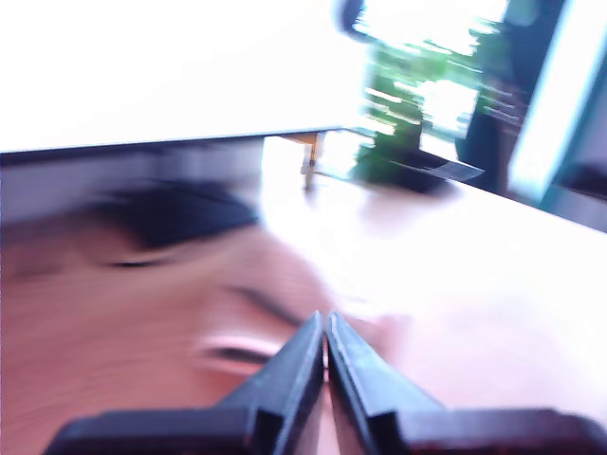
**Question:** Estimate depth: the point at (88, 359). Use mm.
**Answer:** About 341 mm.

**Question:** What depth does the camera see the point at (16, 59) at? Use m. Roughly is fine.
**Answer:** About 0.39 m.

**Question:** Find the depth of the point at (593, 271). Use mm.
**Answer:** About 576 mm.

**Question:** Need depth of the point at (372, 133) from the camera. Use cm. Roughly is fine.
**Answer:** About 75 cm.

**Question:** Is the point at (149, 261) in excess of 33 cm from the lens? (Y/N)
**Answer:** Y.

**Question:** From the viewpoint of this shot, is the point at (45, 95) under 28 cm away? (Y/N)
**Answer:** N.

